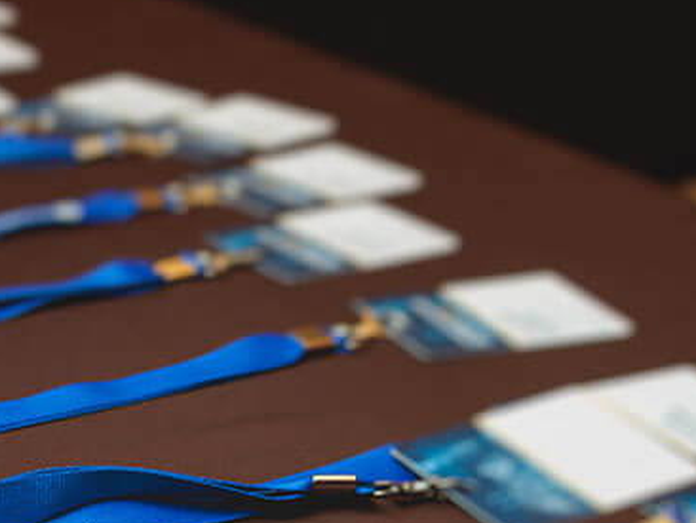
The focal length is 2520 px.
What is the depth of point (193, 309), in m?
1.117
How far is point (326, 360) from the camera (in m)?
1.068
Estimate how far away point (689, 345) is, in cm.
107.9
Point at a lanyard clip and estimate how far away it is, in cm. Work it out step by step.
Position in the image: (386, 487)
Endpoints: (309, 485), (470, 485)
Size in the image = 470 - 309 = 161 px
Physical size ≈ 6.1 cm
Depth = focal length · physical size / size in the image = 2520 · 6.1 / 161 = 95.5 cm
